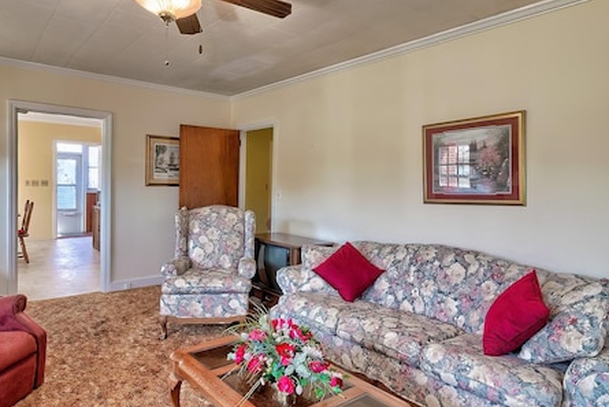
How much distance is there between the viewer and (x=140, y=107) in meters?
5.11

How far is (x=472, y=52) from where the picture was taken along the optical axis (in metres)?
3.07

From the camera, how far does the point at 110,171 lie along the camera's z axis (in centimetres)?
491

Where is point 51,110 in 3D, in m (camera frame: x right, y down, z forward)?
(-2.82, -1.04, 4.55)

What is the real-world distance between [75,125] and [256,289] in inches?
273

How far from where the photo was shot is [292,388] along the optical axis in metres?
1.70

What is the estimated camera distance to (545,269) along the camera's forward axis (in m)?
2.69

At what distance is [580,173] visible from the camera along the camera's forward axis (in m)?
2.54

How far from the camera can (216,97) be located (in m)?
5.70

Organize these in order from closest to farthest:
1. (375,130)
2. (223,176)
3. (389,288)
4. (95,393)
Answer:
(95,393) → (389,288) → (375,130) → (223,176)

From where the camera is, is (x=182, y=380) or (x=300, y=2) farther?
(x=300, y=2)

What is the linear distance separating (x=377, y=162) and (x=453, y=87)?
3.13 feet

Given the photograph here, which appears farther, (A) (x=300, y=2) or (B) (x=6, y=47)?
(B) (x=6, y=47)

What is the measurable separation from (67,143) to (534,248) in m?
9.48

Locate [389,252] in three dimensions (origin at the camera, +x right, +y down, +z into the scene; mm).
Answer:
(693, 396, 3318)

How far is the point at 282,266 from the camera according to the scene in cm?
417

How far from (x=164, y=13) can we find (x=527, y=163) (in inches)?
96.3

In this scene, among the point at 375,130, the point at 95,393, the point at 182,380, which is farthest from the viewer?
the point at 375,130

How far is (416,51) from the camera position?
11.3 feet

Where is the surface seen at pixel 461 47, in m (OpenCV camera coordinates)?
(1.23, -1.22, 3.13)

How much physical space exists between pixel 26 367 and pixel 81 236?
320 inches

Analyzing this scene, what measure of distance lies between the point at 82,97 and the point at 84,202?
239 inches

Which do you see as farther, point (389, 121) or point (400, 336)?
point (389, 121)
